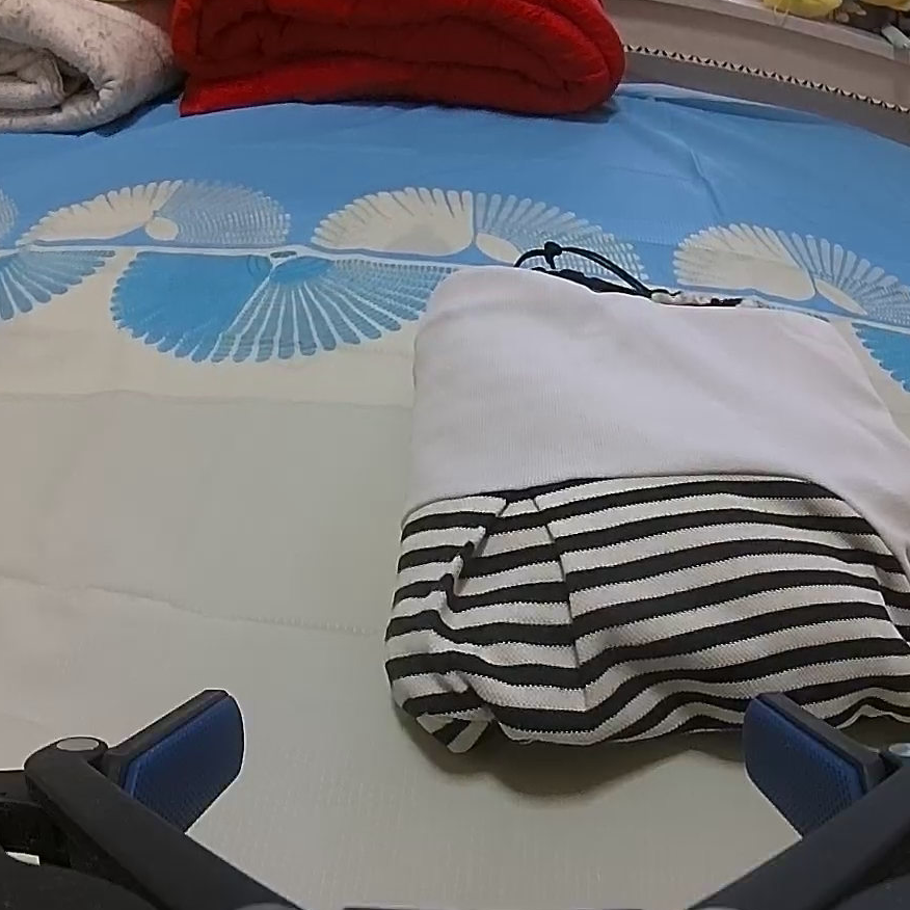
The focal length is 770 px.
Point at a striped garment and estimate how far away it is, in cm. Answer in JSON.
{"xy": [585, 609], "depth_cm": 26.8}
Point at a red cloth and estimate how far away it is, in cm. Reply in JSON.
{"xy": [302, 8], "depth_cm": 76.6}
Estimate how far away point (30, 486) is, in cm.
38.0
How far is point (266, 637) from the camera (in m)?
0.329
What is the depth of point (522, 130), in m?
0.852
